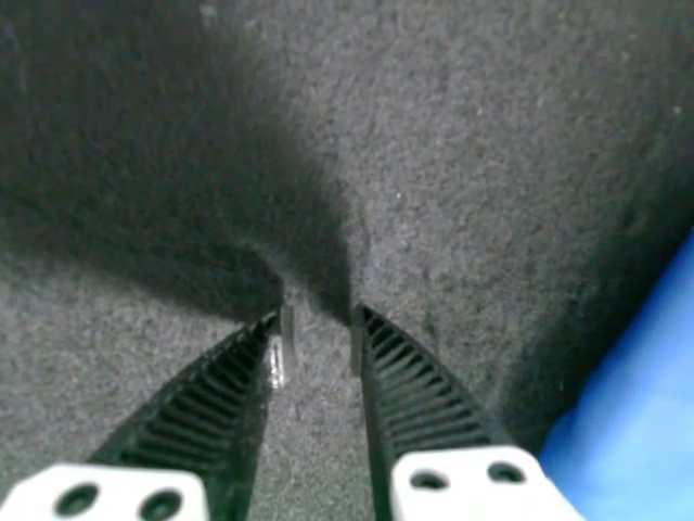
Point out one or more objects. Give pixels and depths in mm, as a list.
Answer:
- blue shirt [640, 413]: 114 mm

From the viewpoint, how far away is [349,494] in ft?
0.414

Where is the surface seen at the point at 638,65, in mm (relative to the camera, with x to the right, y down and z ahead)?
(63, -39, 103)

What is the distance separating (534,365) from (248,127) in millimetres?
88

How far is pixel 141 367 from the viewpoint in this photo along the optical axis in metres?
0.105

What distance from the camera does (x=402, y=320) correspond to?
0.373ft

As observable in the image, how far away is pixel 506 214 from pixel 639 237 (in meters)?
0.035

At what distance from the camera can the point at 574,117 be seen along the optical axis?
0.104 meters

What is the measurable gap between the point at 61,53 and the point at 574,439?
0.455ft

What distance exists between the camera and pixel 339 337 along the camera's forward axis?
11.2cm

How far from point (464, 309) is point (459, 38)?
5.8 centimetres

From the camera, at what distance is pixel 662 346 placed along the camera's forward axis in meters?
0.113

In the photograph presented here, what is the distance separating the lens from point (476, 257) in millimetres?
111

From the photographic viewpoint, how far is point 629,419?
0.115m

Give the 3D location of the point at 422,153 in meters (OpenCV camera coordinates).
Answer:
(0.018, -0.021, 0.101)
